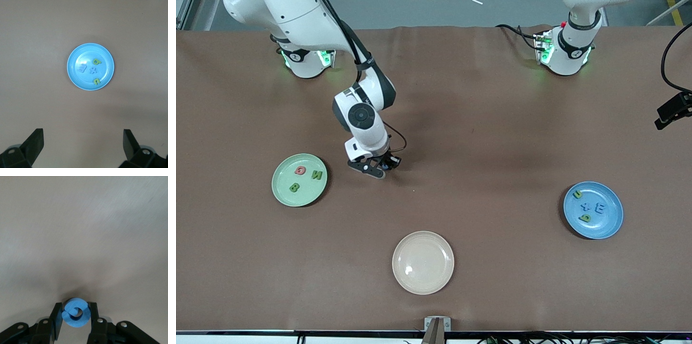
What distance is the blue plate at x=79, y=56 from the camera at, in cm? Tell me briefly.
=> 58.7 centimetres from the camera.
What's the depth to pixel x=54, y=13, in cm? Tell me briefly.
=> 58.4 centimetres or so.
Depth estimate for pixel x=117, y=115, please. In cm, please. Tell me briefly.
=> Depth: 61.3 centimetres.
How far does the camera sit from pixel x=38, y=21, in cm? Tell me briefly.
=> Roughly 59.1 centimetres from the viewpoint.
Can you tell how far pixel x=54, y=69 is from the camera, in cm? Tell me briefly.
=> Somewhere near 60.9 centimetres.
